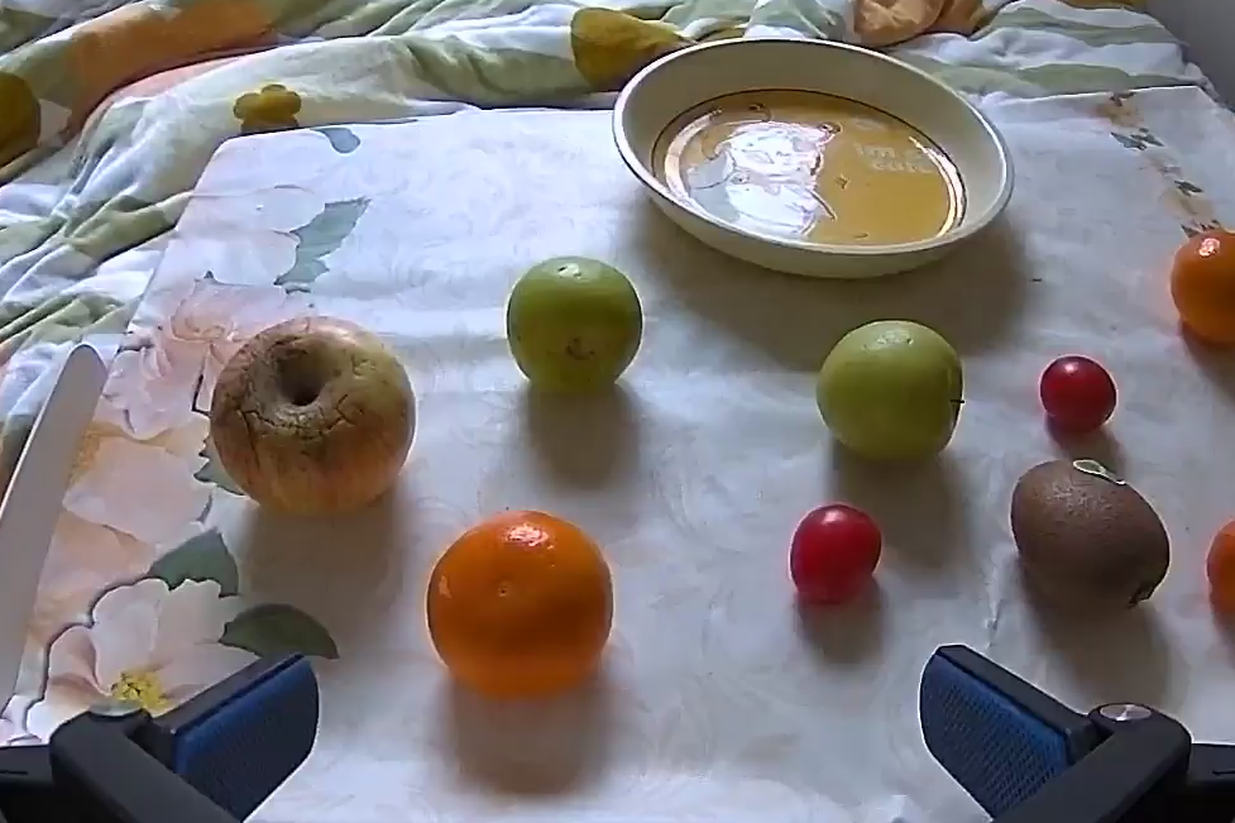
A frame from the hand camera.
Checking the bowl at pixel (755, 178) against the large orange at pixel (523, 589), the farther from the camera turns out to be the bowl.
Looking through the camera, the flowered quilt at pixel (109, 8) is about 78.0 centimeters away.
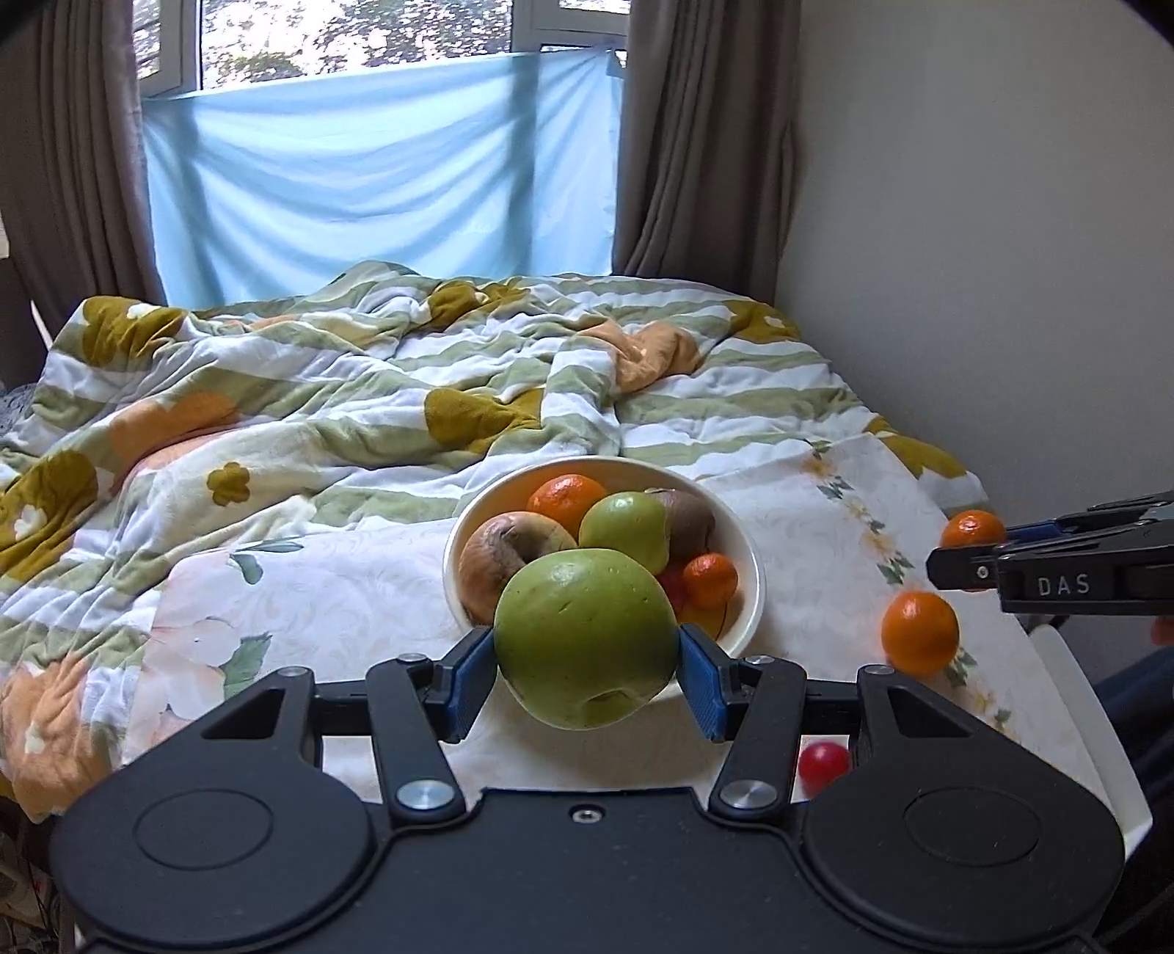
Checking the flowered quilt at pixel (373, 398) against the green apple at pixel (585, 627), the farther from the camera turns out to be the flowered quilt.
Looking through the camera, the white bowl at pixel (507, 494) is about 36.8 centimeters away.
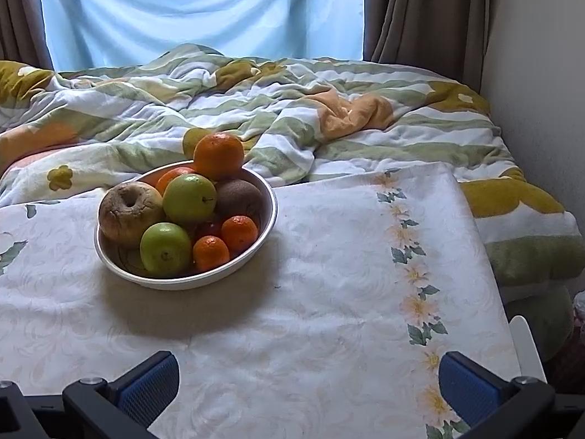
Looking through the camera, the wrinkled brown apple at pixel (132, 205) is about 38.6 centimeters away.
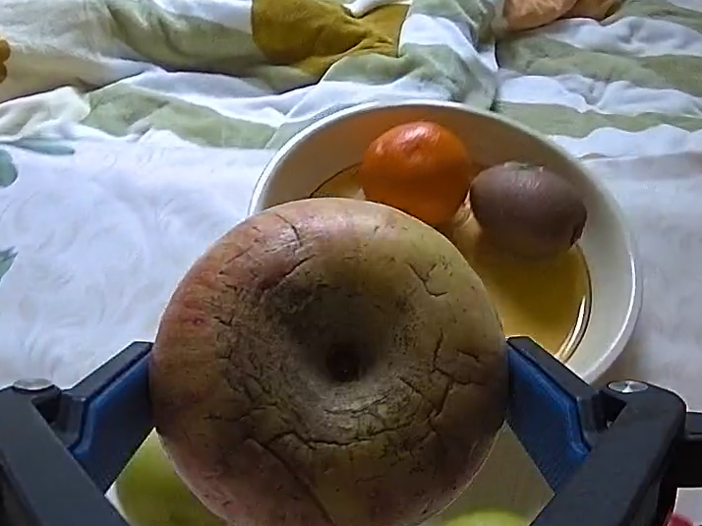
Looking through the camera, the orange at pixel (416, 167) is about 35.5 centimeters away.
